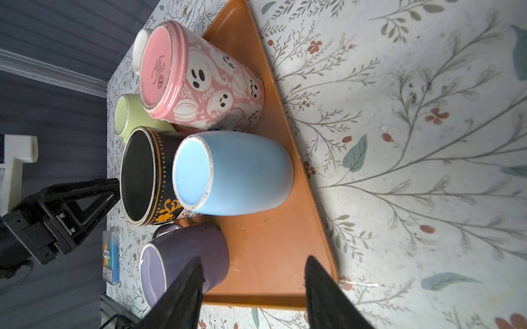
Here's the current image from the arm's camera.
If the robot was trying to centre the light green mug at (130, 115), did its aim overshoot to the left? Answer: No.
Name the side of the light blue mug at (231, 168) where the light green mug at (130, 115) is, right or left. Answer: Left.
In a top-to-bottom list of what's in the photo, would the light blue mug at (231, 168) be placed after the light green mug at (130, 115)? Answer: Yes.
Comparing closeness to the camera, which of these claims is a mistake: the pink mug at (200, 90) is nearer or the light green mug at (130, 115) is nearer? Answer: The light green mug is nearer.
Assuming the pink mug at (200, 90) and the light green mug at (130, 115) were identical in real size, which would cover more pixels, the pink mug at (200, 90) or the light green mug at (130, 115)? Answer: The pink mug.
